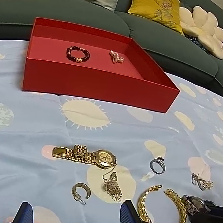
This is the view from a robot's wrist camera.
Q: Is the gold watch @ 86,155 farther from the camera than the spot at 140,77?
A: no
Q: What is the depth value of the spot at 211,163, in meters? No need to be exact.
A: approx. 0.29m
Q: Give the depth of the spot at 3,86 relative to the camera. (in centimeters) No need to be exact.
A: approx. 25cm
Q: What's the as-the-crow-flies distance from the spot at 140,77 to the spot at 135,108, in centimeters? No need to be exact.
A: approx. 13cm
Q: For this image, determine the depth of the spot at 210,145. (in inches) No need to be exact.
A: approx. 13in
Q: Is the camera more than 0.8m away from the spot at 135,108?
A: no
